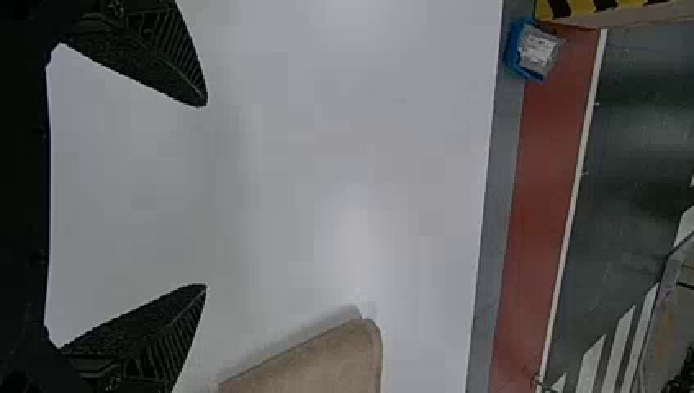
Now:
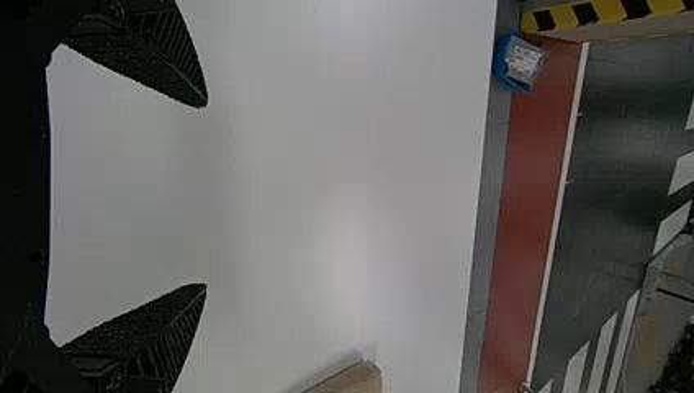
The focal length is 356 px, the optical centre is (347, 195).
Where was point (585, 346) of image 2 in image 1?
[601, 339]
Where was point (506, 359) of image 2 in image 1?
[519, 353]
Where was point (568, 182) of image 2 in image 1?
[584, 174]
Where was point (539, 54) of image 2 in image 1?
[553, 43]
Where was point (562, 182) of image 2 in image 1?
[577, 174]
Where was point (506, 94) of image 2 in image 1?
[519, 84]
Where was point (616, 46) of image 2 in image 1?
[636, 32]
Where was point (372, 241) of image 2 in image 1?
[374, 242]
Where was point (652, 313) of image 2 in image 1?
[671, 307]
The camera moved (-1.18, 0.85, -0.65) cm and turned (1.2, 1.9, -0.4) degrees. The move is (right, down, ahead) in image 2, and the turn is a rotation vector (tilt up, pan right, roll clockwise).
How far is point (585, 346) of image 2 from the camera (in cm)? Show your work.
Match in image 1: (601, 339)
Lens distortion: small
With the camera's turn undone = (601, 339) rotated by (-1.2, -1.9, 0.4) degrees = (585, 346)
Shift in x = 585 - 585 = 0 px, too small to triangulate
Depth by eye ≈ 404.8 cm
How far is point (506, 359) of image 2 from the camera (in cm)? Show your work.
Match in image 1: (519, 353)
Lens distortion: small
With the camera's turn undone = (519, 353) rotated by (-1.2, -1.9, 0.4) degrees = (505, 361)
Shift in y = 361 - 359 = 2 px, too small to triangulate
Depth by eye ≈ 278.0 cm
